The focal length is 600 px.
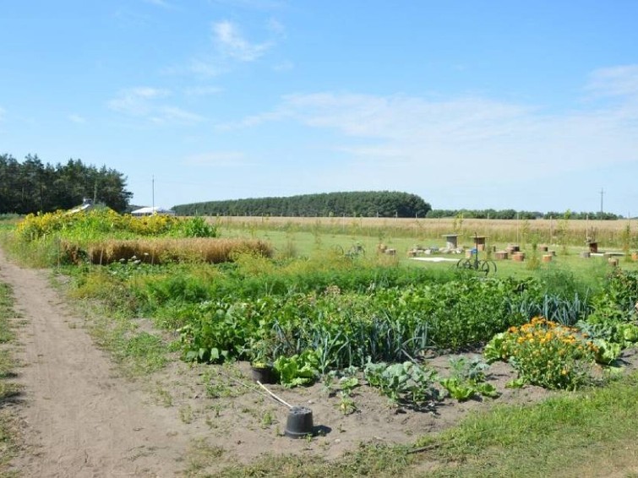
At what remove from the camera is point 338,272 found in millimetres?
11359

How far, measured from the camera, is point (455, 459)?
13.2ft

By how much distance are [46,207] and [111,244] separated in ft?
190

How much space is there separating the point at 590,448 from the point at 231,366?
11.4 feet

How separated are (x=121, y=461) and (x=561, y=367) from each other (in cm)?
396

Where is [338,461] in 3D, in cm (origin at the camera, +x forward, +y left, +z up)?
(401, -13, -148)

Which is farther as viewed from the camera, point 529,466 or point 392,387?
point 392,387

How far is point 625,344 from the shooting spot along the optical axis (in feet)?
23.9

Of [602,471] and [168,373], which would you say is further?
[168,373]

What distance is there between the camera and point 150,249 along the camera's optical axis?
16878 millimetres

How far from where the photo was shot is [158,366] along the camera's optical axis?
636cm

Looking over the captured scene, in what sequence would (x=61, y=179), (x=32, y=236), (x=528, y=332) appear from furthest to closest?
(x=61, y=179) > (x=32, y=236) > (x=528, y=332)

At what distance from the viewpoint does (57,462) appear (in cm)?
400

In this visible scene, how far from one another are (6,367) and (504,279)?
722 centimetres

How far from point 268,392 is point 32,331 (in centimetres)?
444

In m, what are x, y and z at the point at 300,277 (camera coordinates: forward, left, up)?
(10.31, 0.32, -0.66)

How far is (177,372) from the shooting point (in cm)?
609

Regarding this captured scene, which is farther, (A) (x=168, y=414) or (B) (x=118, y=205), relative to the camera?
(B) (x=118, y=205)

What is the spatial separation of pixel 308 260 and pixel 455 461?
9.98 metres

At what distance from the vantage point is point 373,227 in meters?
45.0

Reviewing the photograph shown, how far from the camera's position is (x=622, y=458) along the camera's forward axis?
4.05 meters

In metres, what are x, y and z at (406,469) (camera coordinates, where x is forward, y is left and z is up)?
(3.91, -0.57, -1.50)

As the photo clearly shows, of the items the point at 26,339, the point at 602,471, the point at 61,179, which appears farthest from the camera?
the point at 61,179
